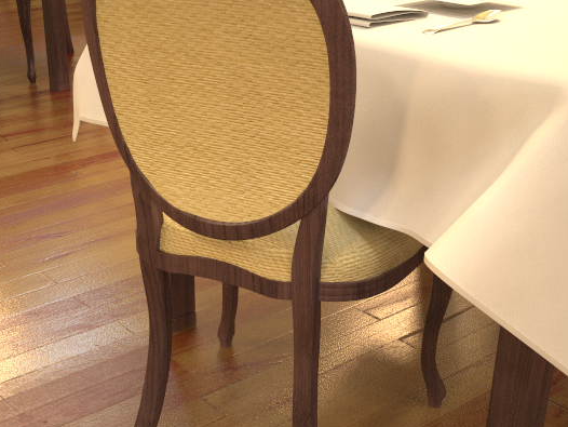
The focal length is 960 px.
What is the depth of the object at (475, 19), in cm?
151.1
